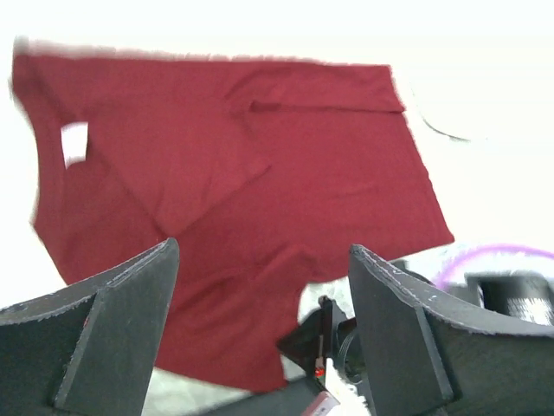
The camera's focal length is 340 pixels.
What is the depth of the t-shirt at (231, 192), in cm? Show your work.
True span: about 44.7 cm
Endpoints: (223, 384), (237, 61)
Span in the image = sqrt((237 - 223)^2 + (384 - 61)^2) = 323 px
Depth = focal length * true span / span in the image = 340 * 44.7 / 323 = 47.1 cm
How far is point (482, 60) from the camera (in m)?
0.804
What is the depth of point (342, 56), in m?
0.655
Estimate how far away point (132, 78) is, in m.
0.442
